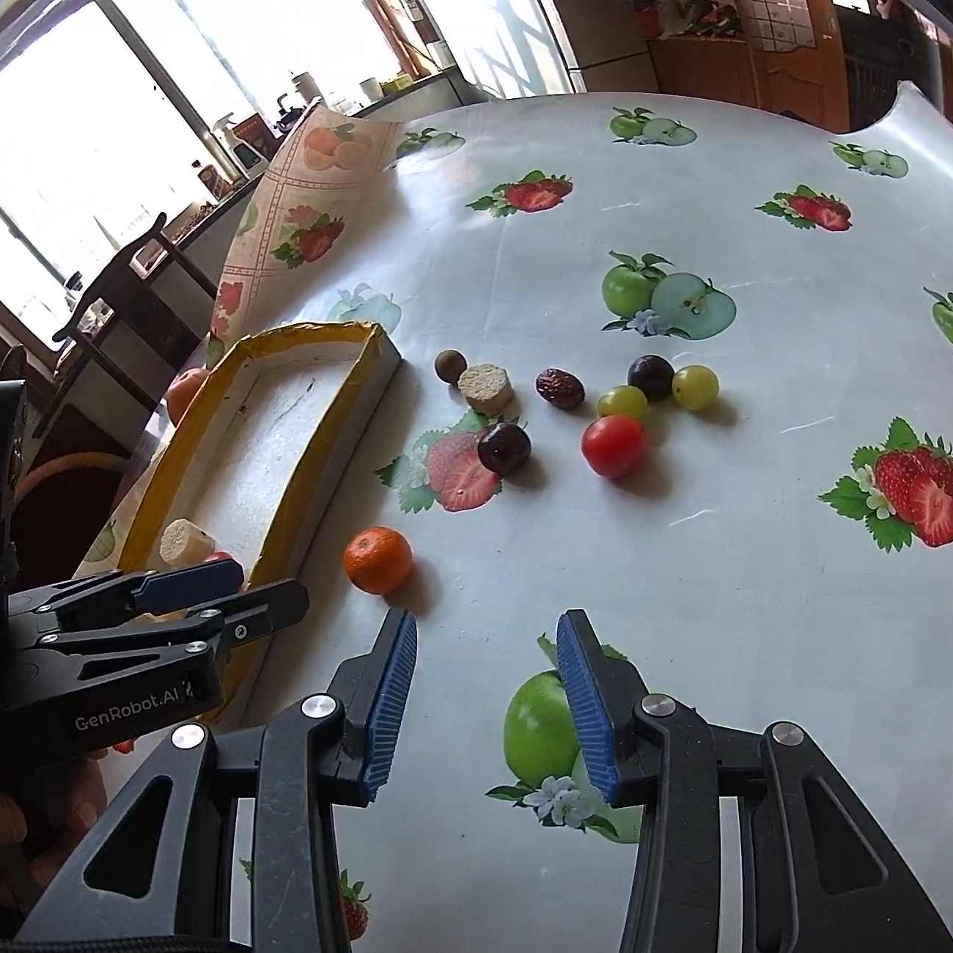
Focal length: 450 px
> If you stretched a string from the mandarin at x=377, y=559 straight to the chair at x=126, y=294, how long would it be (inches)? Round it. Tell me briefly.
Roughly 50 in in a straight line.
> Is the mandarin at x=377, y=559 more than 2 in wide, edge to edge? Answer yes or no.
No
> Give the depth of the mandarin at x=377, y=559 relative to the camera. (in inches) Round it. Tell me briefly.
Roughly 9 in from the viewpoint.
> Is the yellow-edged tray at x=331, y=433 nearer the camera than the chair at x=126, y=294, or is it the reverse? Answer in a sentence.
The yellow-edged tray is in front.
